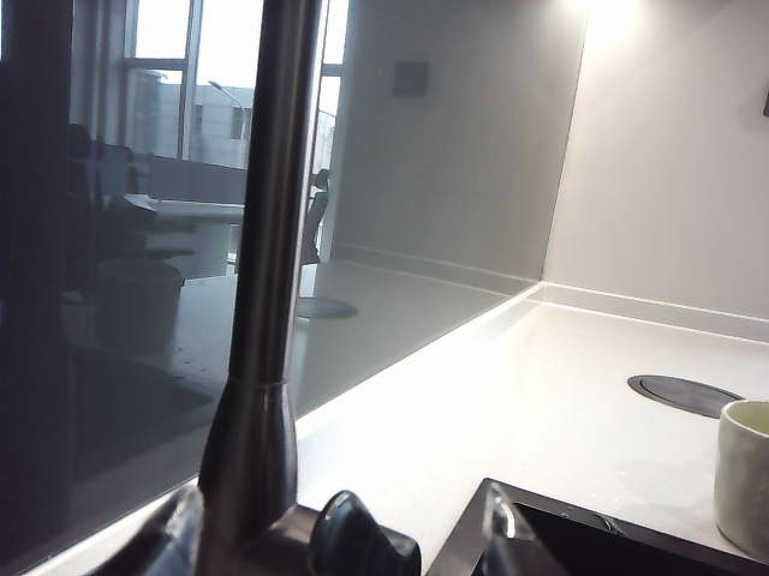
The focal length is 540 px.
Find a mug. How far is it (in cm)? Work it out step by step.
Position in the image: (740, 489)
Endpoints: (741, 401), (741, 547)
Apparent span = 547 - 401 = 146 px
Actual span ~ 11.4 cm
Depth = focal length * actual span / apparent span = 540 * 11.4 / 146 = 42.2 cm
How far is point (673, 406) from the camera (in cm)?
70.3
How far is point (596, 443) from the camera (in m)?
0.556
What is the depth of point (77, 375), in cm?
24.6
